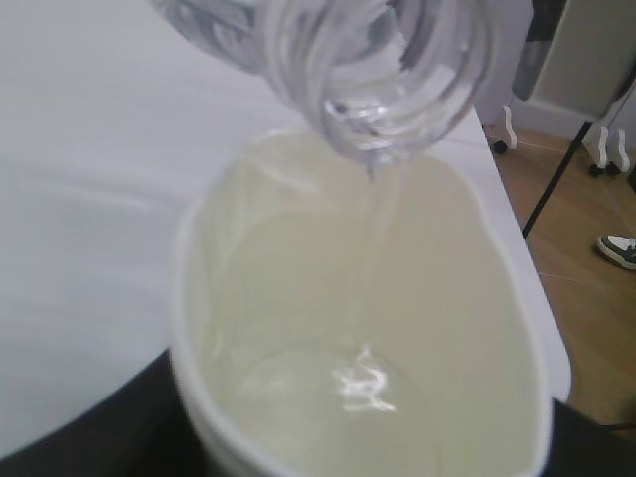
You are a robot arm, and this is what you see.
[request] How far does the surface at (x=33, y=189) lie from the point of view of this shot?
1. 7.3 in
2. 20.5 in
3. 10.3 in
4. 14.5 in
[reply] 3
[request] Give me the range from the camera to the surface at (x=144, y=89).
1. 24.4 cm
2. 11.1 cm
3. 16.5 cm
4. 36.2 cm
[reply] 4
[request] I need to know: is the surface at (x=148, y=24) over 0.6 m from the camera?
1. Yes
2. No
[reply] 2
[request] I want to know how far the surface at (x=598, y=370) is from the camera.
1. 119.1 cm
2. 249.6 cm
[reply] 1
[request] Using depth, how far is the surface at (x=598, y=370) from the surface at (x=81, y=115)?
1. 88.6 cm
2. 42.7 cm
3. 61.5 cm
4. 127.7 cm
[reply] 4
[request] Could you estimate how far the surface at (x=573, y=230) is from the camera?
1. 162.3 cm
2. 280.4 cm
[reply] 1
